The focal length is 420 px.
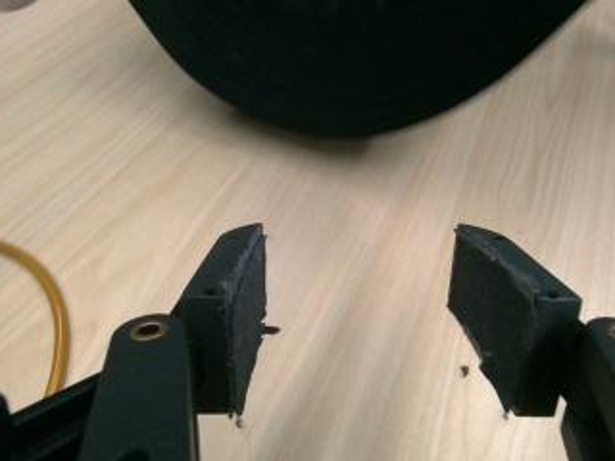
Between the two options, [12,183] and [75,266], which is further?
[12,183]

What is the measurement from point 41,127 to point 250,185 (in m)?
0.15

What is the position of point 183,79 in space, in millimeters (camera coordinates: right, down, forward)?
(-88, -107, 299)

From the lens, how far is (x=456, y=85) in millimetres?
196

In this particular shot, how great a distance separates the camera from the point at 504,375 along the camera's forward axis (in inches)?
3.11

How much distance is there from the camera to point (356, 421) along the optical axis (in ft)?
0.55

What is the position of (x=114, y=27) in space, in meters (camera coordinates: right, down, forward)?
(-0.156, -0.164, 0.342)

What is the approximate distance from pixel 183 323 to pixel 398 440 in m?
0.12

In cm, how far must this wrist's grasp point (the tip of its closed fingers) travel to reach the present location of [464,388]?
9.9

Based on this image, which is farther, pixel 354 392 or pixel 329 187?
pixel 329 187

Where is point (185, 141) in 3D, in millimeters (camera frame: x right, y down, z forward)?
(-75, -55, 262)

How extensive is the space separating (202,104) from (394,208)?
0.15 metres

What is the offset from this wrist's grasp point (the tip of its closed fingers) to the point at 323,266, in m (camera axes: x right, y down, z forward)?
(-0.006, 0.010, 0.095)

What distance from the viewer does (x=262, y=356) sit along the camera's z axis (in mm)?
182

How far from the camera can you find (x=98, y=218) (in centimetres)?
22.7

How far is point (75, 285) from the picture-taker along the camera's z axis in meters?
0.20

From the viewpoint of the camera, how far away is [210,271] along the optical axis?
0.08 m

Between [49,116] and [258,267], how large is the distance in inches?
10.00

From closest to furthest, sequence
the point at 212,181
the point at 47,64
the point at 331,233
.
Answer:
the point at 331,233 → the point at 212,181 → the point at 47,64

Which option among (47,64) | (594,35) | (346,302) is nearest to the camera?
(346,302)

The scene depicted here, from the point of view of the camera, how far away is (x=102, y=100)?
285 millimetres

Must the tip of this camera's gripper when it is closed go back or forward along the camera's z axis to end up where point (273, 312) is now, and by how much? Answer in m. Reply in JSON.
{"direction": "forward", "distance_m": 0.081}

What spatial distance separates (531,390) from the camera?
74 mm

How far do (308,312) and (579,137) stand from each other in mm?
212

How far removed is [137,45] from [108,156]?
0.404ft

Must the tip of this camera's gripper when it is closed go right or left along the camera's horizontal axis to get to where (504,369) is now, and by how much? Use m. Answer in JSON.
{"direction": "right", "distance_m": 0.024}

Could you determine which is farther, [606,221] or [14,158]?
[14,158]
